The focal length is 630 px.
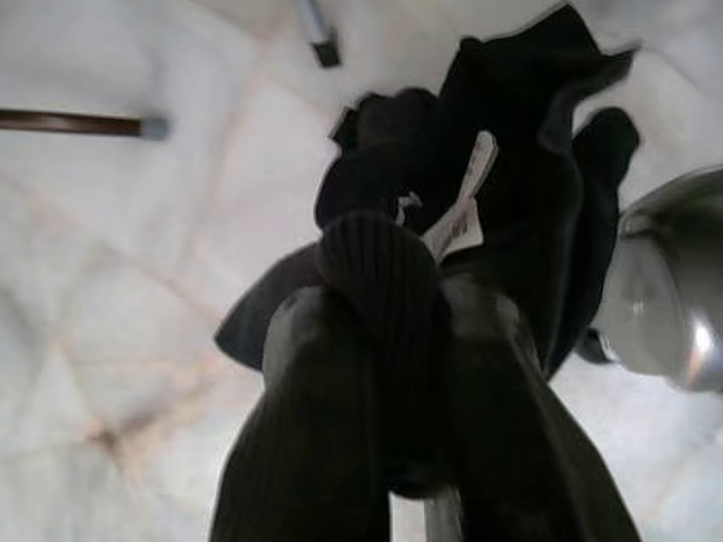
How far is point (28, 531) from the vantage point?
0.840 meters

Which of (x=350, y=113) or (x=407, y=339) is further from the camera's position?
(x=350, y=113)

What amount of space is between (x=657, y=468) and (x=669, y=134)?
0.333 meters

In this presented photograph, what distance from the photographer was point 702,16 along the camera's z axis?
0.567 meters

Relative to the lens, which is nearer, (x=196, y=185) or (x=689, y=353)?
(x=689, y=353)

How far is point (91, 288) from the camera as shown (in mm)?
773

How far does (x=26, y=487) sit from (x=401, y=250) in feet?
3.052

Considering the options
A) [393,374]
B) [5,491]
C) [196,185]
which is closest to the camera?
[393,374]

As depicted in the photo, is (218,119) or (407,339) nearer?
(407,339)

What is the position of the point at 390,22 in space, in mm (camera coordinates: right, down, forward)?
(29, -247, 619)

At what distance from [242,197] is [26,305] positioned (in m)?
0.346

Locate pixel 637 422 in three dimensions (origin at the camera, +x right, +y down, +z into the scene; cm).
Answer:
(27.8, 15.3, 63.3)

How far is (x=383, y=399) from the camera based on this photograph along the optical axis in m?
0.069

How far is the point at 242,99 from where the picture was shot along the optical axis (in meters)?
0.672

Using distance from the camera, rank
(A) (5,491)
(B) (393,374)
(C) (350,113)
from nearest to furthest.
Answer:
(B) (393,374) → (C) (350,113) → (A) (5,491)

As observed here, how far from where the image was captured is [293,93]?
655mm

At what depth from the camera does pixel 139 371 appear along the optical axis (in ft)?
2.530

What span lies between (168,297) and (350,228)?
2.314 feet

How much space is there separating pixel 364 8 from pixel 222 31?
158 millimetres

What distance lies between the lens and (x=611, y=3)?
1.899 ft

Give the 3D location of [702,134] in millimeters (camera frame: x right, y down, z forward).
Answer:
(317, -127, 585)

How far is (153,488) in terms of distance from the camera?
2.589ft

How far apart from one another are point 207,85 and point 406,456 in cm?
67.4
